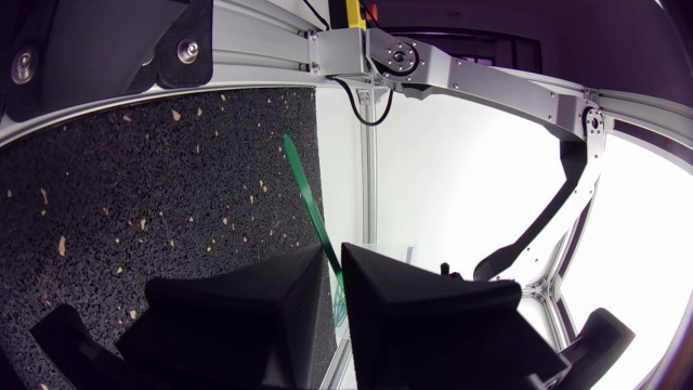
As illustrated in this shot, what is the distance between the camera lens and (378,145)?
2.373 ft

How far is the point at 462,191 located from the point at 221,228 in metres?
0.70

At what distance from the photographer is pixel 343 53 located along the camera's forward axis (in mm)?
256

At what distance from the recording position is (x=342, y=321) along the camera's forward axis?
1.764ft

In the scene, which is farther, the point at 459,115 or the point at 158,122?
the point at 459,115

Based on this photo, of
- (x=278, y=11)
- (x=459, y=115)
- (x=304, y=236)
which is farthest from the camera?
(x=459, y=115)

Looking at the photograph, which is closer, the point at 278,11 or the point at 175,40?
the point at 175,40

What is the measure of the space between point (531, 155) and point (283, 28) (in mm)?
748

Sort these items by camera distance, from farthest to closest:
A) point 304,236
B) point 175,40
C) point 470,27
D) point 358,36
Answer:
1. point 470,27
2. point 304,236
3. point 358,36
4. point 175,40

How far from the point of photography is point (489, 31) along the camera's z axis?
183.4 centimetres

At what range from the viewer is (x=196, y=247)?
0.15m

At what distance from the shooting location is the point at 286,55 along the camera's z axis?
0.21 meters

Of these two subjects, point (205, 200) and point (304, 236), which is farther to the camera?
point (304, 236)

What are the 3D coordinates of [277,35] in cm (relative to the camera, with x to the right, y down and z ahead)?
(-5.3, -13.3, 18.9)

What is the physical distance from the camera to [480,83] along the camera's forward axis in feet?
0.75

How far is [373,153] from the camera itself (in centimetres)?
70.4

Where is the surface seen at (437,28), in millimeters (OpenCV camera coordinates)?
(1043, -1582, 2014)

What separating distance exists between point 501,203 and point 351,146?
0.52 m

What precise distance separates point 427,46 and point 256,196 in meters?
0.24

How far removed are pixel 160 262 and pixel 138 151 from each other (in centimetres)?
7.0

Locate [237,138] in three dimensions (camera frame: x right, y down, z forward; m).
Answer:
(-0.082, -0.037, 0.192)

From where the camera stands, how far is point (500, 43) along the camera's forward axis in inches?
72.20

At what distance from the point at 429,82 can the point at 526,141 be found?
574 mm
